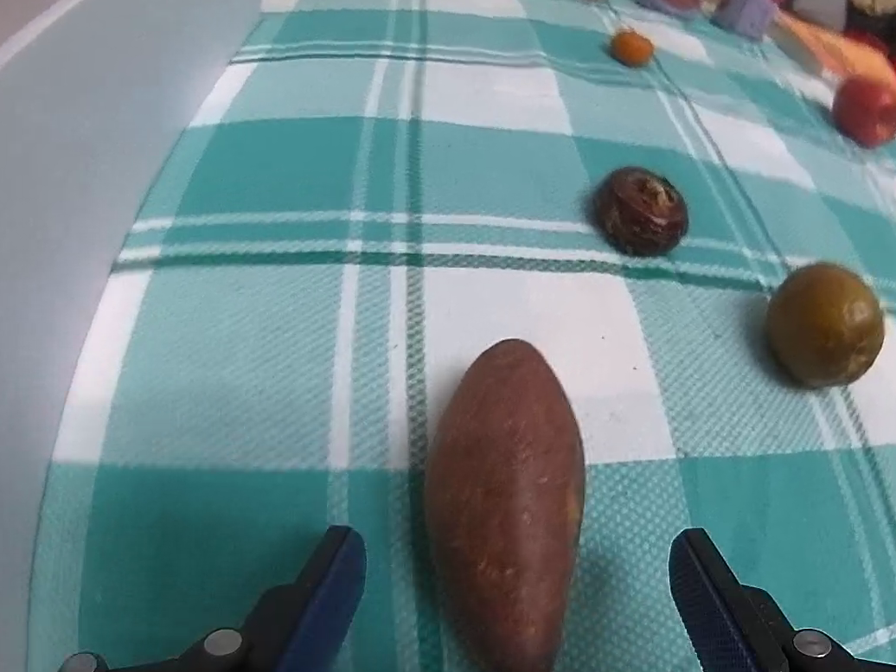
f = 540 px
With respect to the reddish-brown sweet potato at 503,473, is the red apple at 868,114 on the right or the left as seen in the photo? Format: JSON
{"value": "right"}

Is the reddish-brown sweet potato at 503,473 closer to the camera than the red apple at 868,114? Answer closer if so, farther if not. Format: JSON
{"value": "closer"}

width of the reddish-brown sweet potato at 503,473 less than 8 cm? Format: JSON
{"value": true}

Compared to the reddish-brown sweet potato at 503,473, which way vertically is the red apple at 868,114 in the image, down or up? Format: JSON
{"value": "up"}

